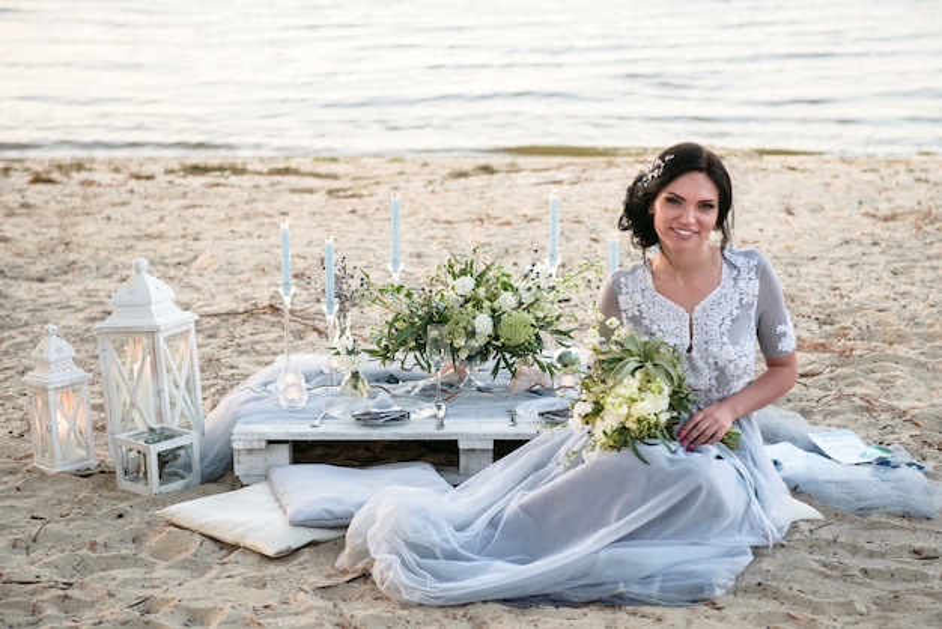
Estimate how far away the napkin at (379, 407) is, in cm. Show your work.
Endpoints: (352, 418), (409, 410)
Physical size ≈ 24.6 cm
Size in the image = √((409 − 352)² + (418 − 410)²) = 58 px
Focal length ≈ 1190 px
Distance from the camera = focal length × physical size ÷ size in the image = 1190 × 24.6 ÷ 58 = 504.7 cm
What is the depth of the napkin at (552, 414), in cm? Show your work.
Endpoints: (539, 416), (570, 410)
Physical size ≈ 13.7 cm
Size in the image = √((570 − 539)² + (416 − 410)²) = 32 px
Distance from the camera = focal length × physical size ÷ size in the image = 1190 × 13.7 ÷ 32 = 509.5 cm
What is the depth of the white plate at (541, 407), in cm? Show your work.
Endpoints: (515, 414), (569, 403)
Physical size ≈ 24.6 cm
Size in the image = √((569 − 515)² + (414 − 403)²) = 55 px
Distance from the camera = focal length × physical size ÷ size in the image = 1190 × 24.6 ÷ 55 = 532.3 cm
